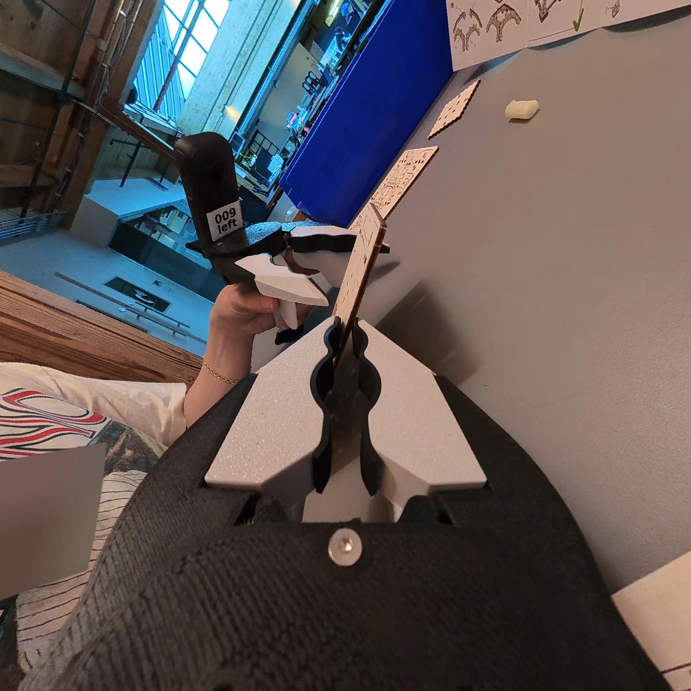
[request] I want to know how far the grey table at (560, 261) is from the camera.
[reply] ~13.2 centimeters
[request] From the viewpoint of this shot, is the surface at (404, 478) under 9 centimeters away? (yes/no)
[reply] yes
[request] Work out how far the surface at (119, 213) is from the camera's viewpoint.
[reply] ~439.2 centimeters
[request] When you look at this photo, can you tell me which of the two, the surface at (375, 537) or the surface at (229, 32), is positioned farther away from the camera that took it?
[reply] the surface at (229, 32)
[request] What's farther from the viewpoint: the surface at (616, 30) or the surface at (131, 482)?
[reply] the surface at (131, 482)
